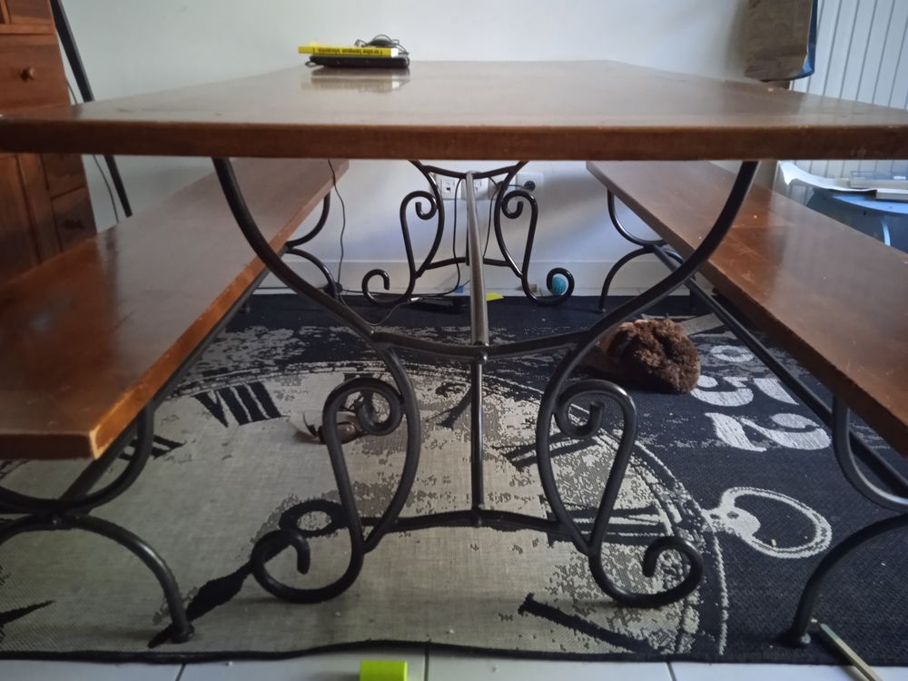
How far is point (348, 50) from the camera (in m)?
1.898
